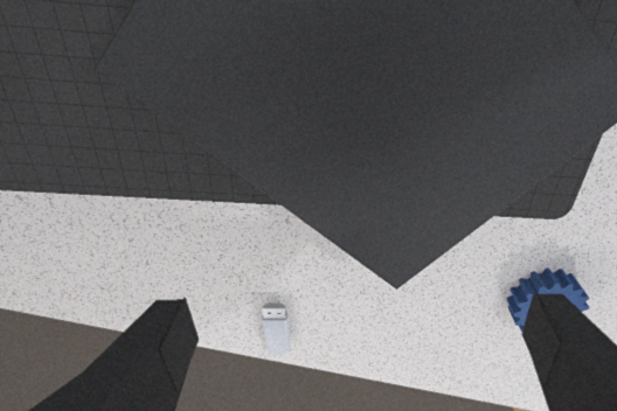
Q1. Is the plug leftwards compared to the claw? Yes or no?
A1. yes

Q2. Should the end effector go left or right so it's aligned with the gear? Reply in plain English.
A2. Right!

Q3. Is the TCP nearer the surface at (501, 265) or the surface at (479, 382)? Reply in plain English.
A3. Nearer: the surface at (501, 265)

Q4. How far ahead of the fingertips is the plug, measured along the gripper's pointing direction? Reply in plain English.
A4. 0.103 m along the approach axis.

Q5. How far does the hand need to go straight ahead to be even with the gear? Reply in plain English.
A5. Roughly 0.102 m.

